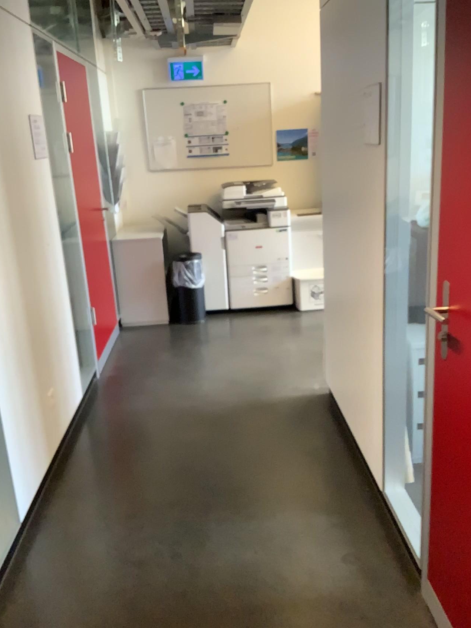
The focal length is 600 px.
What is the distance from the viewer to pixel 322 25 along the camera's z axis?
8.41ft

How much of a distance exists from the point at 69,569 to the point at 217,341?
99.1 inches

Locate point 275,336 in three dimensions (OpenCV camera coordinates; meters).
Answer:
(0.31, 0.18, 4.70)

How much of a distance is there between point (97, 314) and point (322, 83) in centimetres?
230

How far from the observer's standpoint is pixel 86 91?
4377 mm

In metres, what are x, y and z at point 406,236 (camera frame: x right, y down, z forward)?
(0.63, -0.29, 2.19)

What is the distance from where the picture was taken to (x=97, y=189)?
4.40m

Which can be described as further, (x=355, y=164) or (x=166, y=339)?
(x=166, y=339)

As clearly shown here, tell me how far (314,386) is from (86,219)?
192 centimetres

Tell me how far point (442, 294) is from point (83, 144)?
3240 millimetres

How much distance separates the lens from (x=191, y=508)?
261cm

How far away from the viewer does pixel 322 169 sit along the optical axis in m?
2.80

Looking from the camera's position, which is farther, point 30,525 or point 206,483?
point 206,483

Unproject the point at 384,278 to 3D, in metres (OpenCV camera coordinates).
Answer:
(0.56, -0.14, 2.24)

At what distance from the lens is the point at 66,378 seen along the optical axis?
10.5ft

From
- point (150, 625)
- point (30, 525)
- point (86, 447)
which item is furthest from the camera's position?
point (86, 447)

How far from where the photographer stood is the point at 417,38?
190 centimetres

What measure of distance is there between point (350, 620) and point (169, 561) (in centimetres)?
71

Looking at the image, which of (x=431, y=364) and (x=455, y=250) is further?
(x=431, y=364)

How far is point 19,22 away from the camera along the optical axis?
2.79 meters

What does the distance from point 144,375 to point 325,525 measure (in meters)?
1.98

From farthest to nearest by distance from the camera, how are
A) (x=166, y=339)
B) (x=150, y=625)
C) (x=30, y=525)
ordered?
(x=166, y=339), (x=30, y=525), (x=150, y=625)

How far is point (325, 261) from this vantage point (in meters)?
3.05
